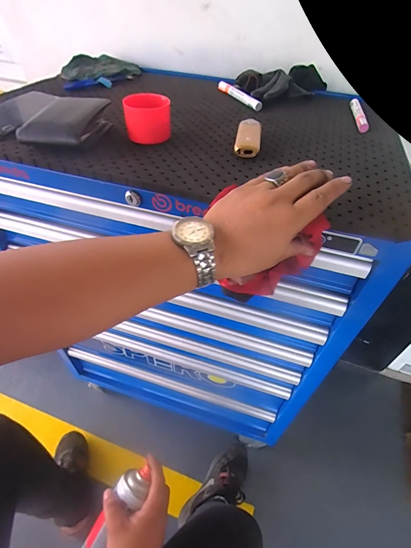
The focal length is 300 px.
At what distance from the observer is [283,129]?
0.47 metres

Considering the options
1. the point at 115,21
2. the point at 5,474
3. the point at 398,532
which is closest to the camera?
the point at 5,474

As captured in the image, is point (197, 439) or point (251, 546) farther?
point (197, 439)

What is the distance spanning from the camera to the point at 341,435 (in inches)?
42.18

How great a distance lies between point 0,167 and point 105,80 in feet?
1.02

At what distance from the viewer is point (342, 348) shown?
46.7 cm

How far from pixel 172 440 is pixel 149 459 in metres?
0.70

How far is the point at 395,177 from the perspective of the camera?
1.232ft

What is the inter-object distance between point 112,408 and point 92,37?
1.38 metres

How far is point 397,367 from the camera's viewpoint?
3.777 ft

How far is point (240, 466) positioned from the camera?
91.7cm

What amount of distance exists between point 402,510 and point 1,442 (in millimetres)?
1148

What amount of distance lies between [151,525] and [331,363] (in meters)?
0.36

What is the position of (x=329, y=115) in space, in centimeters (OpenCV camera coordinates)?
(21.8, -27.8, 51.8)

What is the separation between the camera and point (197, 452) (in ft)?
3.55

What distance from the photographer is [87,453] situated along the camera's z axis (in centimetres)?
95.2

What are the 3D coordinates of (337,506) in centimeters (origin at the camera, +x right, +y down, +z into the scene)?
(43.7, 77.0, 97.6)

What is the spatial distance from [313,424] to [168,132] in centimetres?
112.8

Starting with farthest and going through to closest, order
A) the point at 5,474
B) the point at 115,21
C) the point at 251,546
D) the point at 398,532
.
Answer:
the point at 115,21 > the point at 398,532 > the point at 5,474 > the point at 251,546

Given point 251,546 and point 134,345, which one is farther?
point 134,345

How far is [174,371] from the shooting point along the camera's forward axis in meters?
0.76

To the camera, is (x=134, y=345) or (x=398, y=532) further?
(x=398, y=532)

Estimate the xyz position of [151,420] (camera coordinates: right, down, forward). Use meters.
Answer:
(-0.207, 0.561, 1.131)
